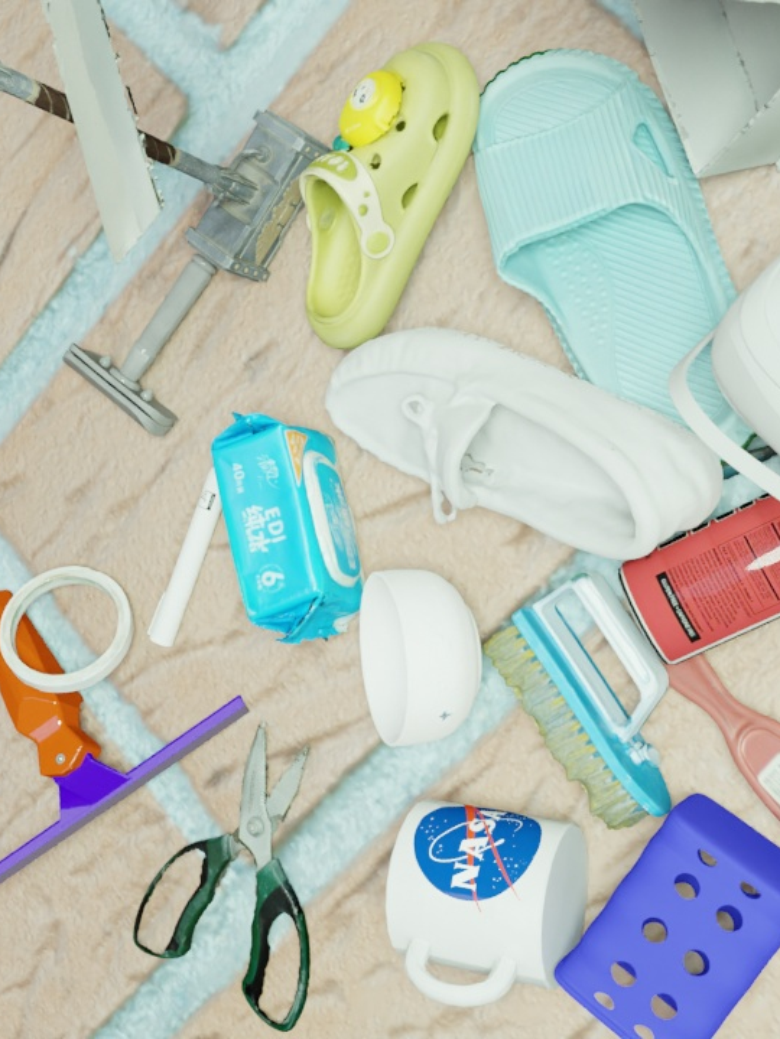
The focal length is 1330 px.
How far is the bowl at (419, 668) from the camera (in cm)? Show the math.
Edge pixels: (419, 569), (419, 744)
Real span across the line of sight ≈ 10.3 cm
Span in pixels = 744 - 569 = 175 px
Depth = focal length × real span / span in pixels = 1330 × 10.3 / 175 = 78.3 cm
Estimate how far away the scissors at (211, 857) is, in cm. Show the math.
Edge pixels: (263, 724), (265, 1023)
Real span across the line of sight ≈ 20.0 cm
Span in pixels = √((265 - 263)² + (1023 - 724)²) = 299 px
Depth = focal length × real span / span in pixels = 1330 × 20.0 / 299 = 89.0 cm
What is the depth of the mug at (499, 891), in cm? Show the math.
Edge pixels: (475, 805), (475, 1006)
Real span across the line of sight ≈ 11.3 cm
Span in pixels = 1006 - 805 = 201 px
Depth = focal length × real span / span in pixels = 1330 × 11.3 / 201 = 74.8 cm
